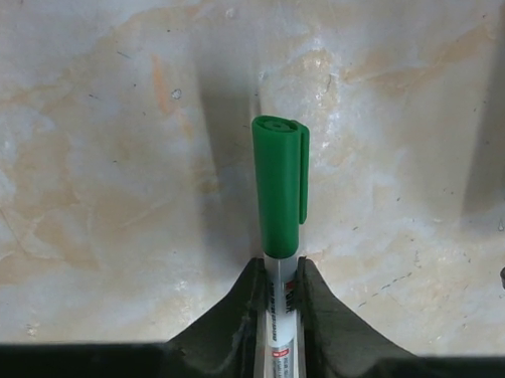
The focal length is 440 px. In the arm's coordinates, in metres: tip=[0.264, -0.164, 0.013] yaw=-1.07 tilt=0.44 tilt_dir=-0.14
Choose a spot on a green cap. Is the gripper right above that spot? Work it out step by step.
Green cap: at (282, 135)
Where the gripper would land: (277, 259)
Gap right in the image ≈ -0.006 m
Gap up in the image ≈ 0.056 m
Image right, in the arm's axes = (cos(yaw), sin(yaw)) = (cos(-1.07), sin(-1.07)) = (0.480, -0.877)
Image up, in the arm's axes = (-sin(yaw), cos(yaw)) = (0.877, 0.480)
Move = gap right * image right + gap up * image up = -0.006 * (0.480, -0.877) + 0.056 * (0.877, 0.480) = (0.046, 0.032) m
New position = tip + move = (0.264, -0.164) + (0.046, 0.032) = (0.310, -0.132) m
Length of the move = sqrt(0.046^2 + 0.032^2) = 0.056 m
Lined up (within 0.02 m)? 0.056 >= 0.02, so no
